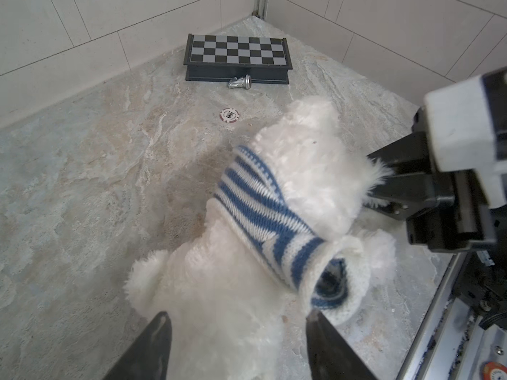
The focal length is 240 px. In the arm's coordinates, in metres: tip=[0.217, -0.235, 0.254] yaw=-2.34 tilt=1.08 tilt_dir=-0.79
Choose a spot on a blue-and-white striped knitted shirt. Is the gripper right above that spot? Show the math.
Blue-and-white striped knitted shirt: at (284, 241)
Where the gripper would land: (227, 354)
Gap right in the picture ≈ 0.032 m
Gap up in the picture ≈ 0.046 m
Picture right, in the arm's axes = (cos(yaw), sin(yaw)) = (cos(-2.34), sin(-2.34)) = (-0.696, -0.718)
Picture up, in the arm's axes = (-sin(yaw), cos(yaw)) = (0.718, -0.696)
Move = gap right * picture right + gap up * picture up = 0.032 * (-0.696, -0.718) + 0.046 * (0.718, -0.696) = (0.011, -0.055) m
Goal = tip + move = (0.217, -0.235) + (0.011, -0.055) = (0.228, -0.290) m
Length of the move = sqrt(0.011^2 + (-0.055)^2) = 0.056 m
Lined up (within 0.02 m)? 0.056 >= 0.02, so no
